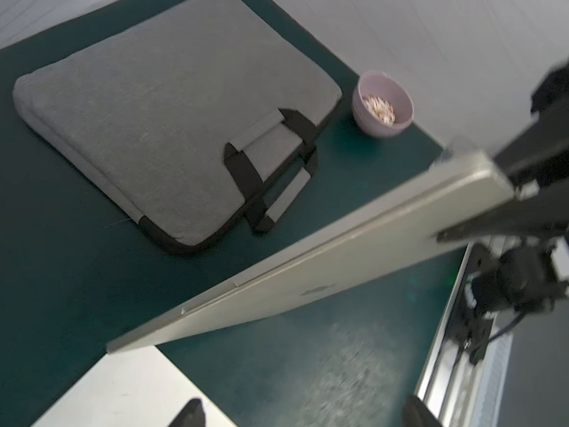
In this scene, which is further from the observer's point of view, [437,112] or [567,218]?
[437,112]

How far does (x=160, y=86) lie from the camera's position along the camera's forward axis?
1.622 ft

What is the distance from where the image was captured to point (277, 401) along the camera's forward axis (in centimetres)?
37.2

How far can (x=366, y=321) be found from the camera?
45.4 centimetres

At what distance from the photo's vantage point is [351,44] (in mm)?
709

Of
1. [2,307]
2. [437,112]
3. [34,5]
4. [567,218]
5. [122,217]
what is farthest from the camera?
[437,112]

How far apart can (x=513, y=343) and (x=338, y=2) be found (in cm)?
67.7

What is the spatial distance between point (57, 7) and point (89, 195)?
0.944ft

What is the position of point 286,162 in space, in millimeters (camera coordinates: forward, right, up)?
(515, 6, 72)

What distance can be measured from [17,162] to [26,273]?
132mm

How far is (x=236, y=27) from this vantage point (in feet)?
2.018

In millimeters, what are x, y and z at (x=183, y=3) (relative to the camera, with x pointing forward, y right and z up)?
(600, -172, 338)

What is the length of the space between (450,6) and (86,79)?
0.585 metres

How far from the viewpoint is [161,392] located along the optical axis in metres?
0.343

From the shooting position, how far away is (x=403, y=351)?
1.478 ft

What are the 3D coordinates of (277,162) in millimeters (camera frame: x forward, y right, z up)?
(500, -8, 70)

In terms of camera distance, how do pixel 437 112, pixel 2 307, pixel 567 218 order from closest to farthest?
pixel 567 218
pixel 2 307
pixel 437 112

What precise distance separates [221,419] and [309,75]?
1.738 ft

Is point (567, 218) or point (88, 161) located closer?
point (567, 218)

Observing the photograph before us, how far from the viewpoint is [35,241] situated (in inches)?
14.98

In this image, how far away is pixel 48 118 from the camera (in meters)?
0.422

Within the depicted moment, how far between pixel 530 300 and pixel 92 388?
0.551m

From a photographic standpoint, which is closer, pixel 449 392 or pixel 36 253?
pixel 36 253
